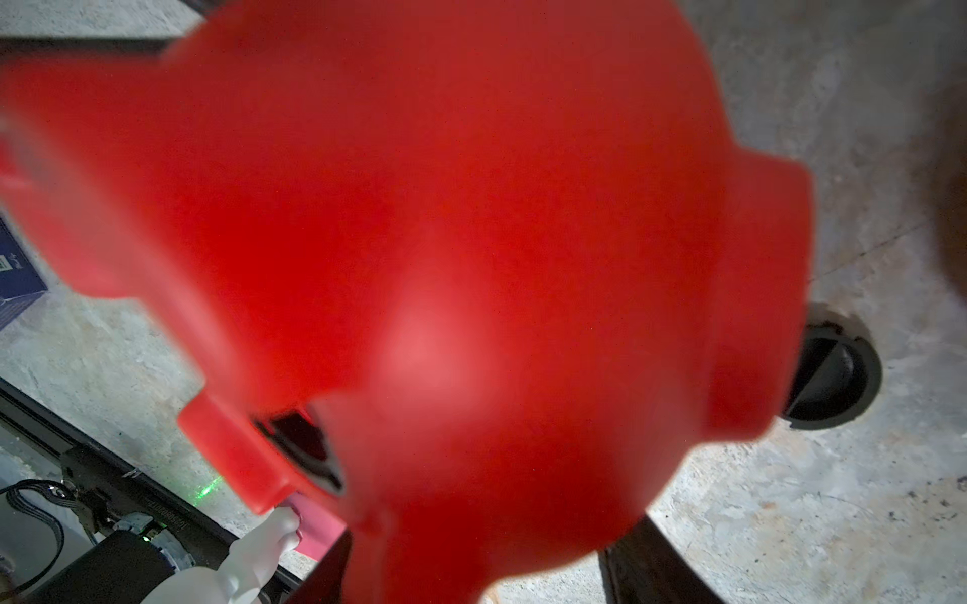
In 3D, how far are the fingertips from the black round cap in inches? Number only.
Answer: 4.6
